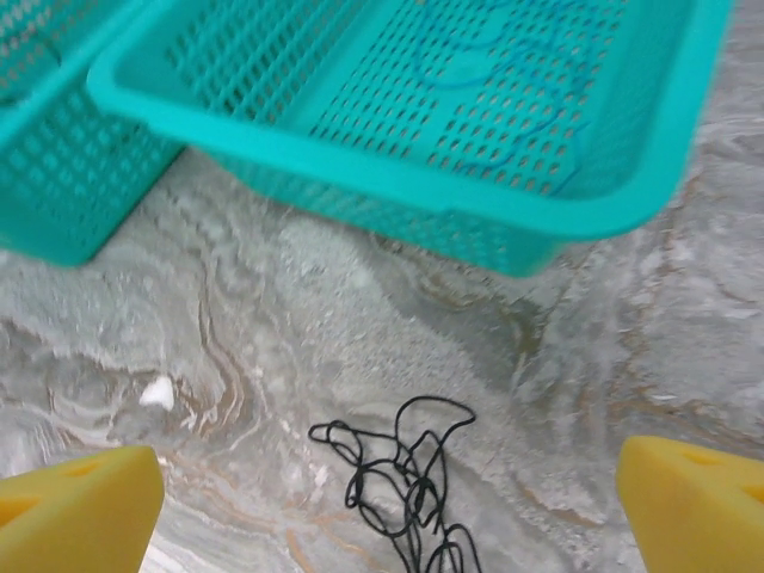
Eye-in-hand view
(1) What distance separates the teal basket seen at (490, 134) from the camera?
[A] 298 millimeters
[B] 764 millimeters
[C] 1222 millimeters
[D] 477 millimeters
Solution: [A] 298 millimeters
(2) Which way, and how far, should the hand shift sideways to be centered on the teal basket seen at (490, 134)?
[A] 68 millimeters to the right
[B] 68 millimeters to the left
Solution: [A] 68 millimeters to the right
(3) In the gripper frame, how far must I translate up or down so I'm aligned with the teal basket seen at (490, 134)?
[A] 33 millimeters down
[B] 33 millimeters up
Solution: [B] 33 millimeters up
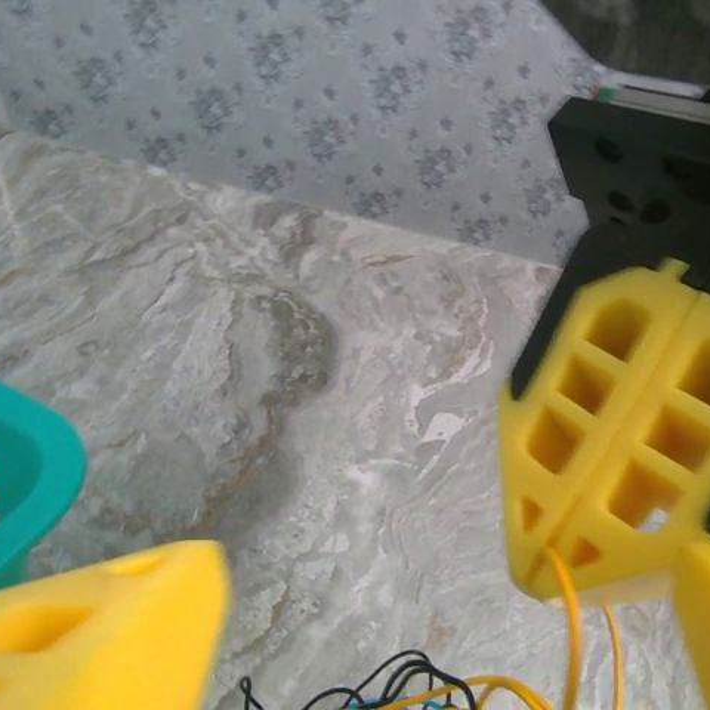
(4) What distance separates the teal basket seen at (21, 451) from the camera?
[A] 113 millimeters
[B] 207 millimeters
Solution: [B] 207 millimeters
(5) Which way, and how far, should the hand shift sideways to be centered on the teal basket?
[A] 154 millimeters to the right
[B] 154 millimeters to the left
Solution: [B] 154 millimeters to the left
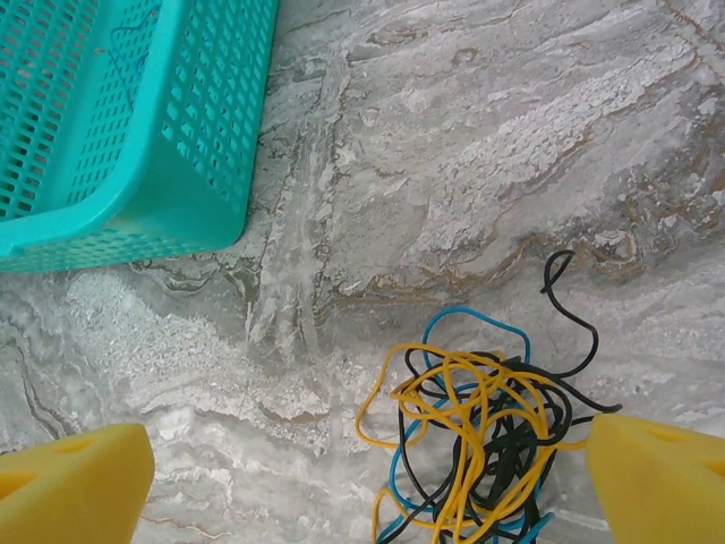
(6) What distance separates the teal basket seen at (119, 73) from the camera?
[A] 375 millimeters
[B] 1077 millimeters
[C] 636 millimeters
Solution: [A] 375 millimeters
(7) Which way, and how far, should the hand shift sideways to be centered on the teal basket?
[A] 209 millimeters to the right
[B] 209 millimeters to the left
Solution: [B] 209 millimeters to the left
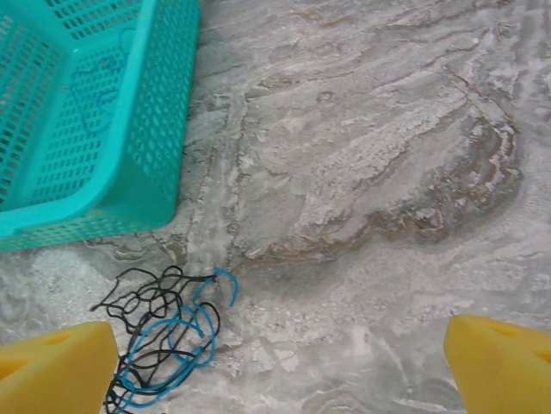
(8) What distance separates the teal basket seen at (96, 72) from the camera?
[A] 408 millimeters
[B] 227 millimeters
Solution: [A] 408 millimeters
(9) Which way, and how far, should the hand shift sideways to be centered on the teal basket?
[A] 220 millimeters to the right
[B] 220 millimeters to the left
Solution: [B] 220 millimeters to the left
